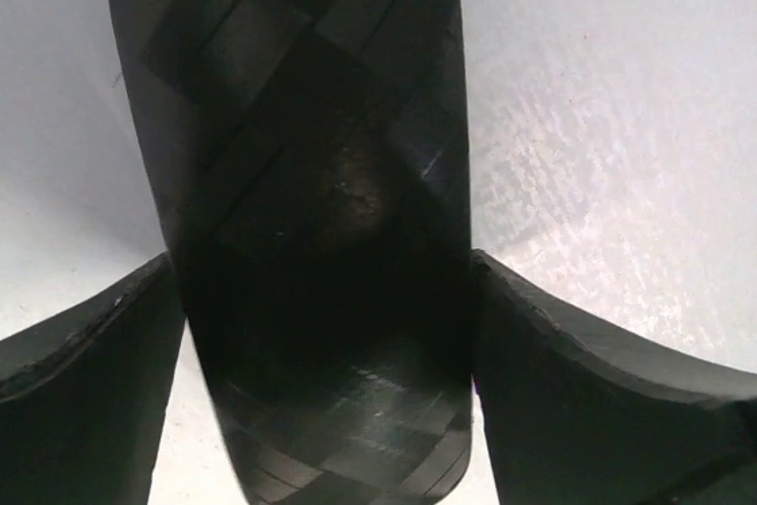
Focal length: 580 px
(1) Guess how far the black oblong case at (294, 114) is from the lens. Round it.
Solution: ~0.10m
